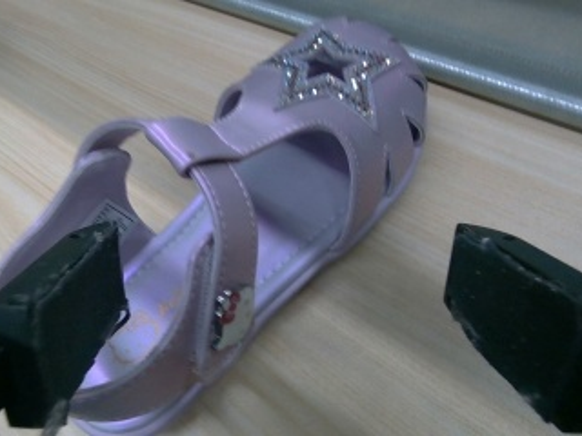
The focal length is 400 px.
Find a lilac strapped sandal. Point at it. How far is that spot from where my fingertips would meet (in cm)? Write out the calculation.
Where the fingertips would meet: pixel (279, 240), depth ≈ 11.2 cm
Lilac strapped sandal: pixel (301, 158), depth ≈ 15.1 cm
Forward = object depth - fingertip depth = 15.1 - 11.2 = 3.9 cm
Right of the fingertips ≈ 1.1 cm
Down from the fingertips ≈ -2.9 cm
Total distance = sqrt(forward^2 + right^2 + down^2) = sqrt(3.9^2 + 1.1^2 + (-2.9)^2) = 5.0 cm
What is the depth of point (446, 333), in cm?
13.0
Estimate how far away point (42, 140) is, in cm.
20.3
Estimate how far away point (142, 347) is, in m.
0.136
